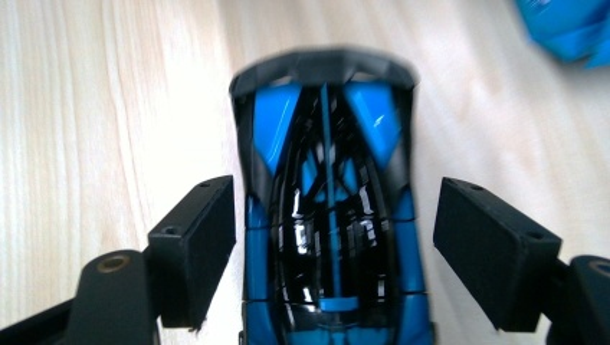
Of pixel (412, 224) and pixel (171, 259), the one in front from the camera's view is pixel (171, 259).
The estimated distance from pixel (153, 223) to pixel (171, 259) is 8.1 cm.
Pixel (346, 302) has a depth from the camera of 9.9 cm.
From where the picture was taken, pixel (153, 223) is about 13.6 cm away.
